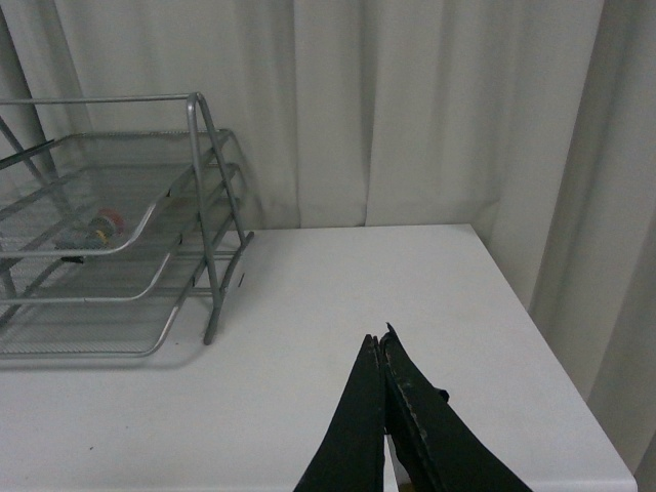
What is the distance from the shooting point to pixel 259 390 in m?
0.420

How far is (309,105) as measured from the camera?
598mm

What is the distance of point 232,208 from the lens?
61.0 centimetres

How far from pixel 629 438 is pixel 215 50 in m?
0.921

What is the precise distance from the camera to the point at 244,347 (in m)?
0.470

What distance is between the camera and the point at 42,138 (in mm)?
620

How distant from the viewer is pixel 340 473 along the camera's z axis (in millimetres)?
60

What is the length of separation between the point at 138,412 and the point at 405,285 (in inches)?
14.14

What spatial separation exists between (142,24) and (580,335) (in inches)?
33.21

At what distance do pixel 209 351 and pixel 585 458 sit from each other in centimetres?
38.2

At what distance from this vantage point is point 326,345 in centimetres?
47.3

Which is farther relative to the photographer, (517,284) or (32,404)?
(517,284)

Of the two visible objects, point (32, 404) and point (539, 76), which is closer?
point (32, 404)

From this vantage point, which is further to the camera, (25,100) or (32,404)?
(25,100)

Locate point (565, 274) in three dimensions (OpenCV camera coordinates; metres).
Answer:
(0.416, 0.041, 0.713)

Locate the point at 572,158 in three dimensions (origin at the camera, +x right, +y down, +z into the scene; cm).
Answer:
(37.3, -14.2, 61.9)

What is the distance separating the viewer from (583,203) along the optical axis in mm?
652
